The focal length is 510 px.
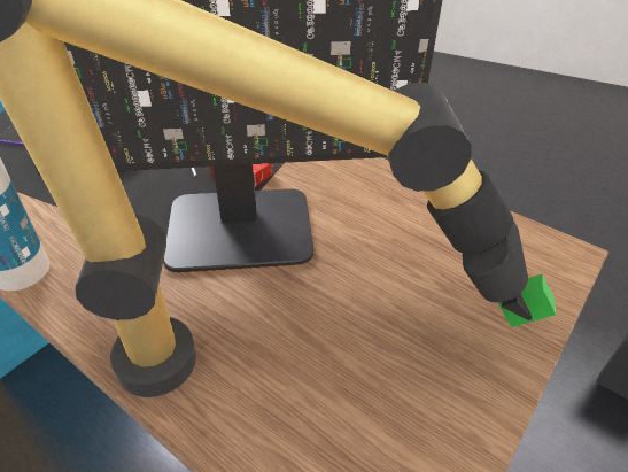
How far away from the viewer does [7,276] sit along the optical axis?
683 mm

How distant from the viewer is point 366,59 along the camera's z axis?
2.038 ft

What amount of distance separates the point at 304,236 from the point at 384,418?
11.73 inches

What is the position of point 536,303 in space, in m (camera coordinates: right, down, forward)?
(0.244, 0.074, 0.567)

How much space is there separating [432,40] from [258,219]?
14.24 inches

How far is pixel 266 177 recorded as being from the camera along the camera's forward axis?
2.923ft

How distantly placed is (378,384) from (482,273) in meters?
0.197

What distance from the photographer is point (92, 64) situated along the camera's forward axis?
59.0cm

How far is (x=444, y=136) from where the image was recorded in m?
0.440

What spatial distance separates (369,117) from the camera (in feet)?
1.399

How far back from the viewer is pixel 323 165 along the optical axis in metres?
0.925

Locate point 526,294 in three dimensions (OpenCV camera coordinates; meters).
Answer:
(0.233, 0.064, 0.567)

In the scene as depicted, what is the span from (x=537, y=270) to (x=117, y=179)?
1.932ft

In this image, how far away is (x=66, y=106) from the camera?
366 millimetres

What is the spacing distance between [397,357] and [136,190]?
0.519 metres

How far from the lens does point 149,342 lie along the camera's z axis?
0.553m

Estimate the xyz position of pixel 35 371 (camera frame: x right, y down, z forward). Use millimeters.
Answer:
(-892, 433, 1636)
